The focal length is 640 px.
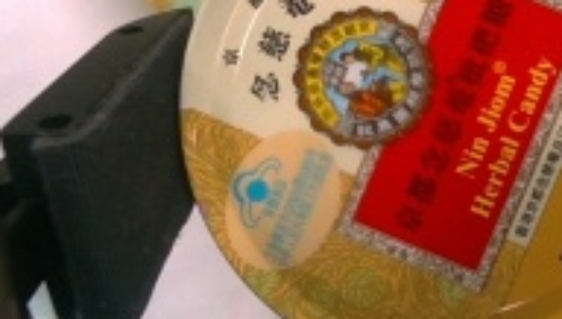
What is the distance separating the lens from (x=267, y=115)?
0.255ft

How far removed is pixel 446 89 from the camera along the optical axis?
2.90 inches

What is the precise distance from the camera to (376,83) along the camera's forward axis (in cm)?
7.5

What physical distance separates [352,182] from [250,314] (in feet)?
0.50

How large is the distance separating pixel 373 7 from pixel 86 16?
19.7 cm

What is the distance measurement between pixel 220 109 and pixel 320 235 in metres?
0.02

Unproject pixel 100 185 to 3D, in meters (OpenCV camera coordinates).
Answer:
(-0.018, 0.003, 0.070)

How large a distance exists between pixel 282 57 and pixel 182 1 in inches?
5.52

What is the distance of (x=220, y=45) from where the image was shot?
3.09 inches

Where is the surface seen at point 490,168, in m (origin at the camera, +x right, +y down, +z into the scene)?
(0.025, 0.001, 0.074)

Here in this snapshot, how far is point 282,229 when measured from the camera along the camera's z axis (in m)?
0.08

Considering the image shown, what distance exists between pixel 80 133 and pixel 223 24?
0.02 m

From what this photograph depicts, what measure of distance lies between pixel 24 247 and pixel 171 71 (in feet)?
0.09

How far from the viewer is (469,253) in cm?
7.6

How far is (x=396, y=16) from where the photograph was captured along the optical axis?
7.4 centimetres

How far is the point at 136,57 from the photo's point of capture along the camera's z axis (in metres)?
0.08

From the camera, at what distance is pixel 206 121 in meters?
0.08

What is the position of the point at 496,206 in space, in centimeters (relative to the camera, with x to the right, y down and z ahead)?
(2.6, 0.6, 7.5)
